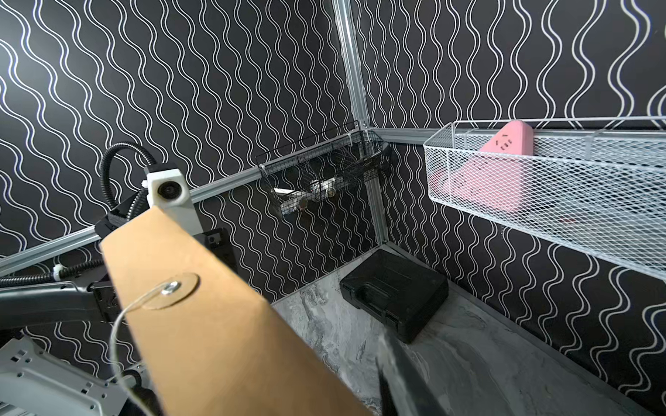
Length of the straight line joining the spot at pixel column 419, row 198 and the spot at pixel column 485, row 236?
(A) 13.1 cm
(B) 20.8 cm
B
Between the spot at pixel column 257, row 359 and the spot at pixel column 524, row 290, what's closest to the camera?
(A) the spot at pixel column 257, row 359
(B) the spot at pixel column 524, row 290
A
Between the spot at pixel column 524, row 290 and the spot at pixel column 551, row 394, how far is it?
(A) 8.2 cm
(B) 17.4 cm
B
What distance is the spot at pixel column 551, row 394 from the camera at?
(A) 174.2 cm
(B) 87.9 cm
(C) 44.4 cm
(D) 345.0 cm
C
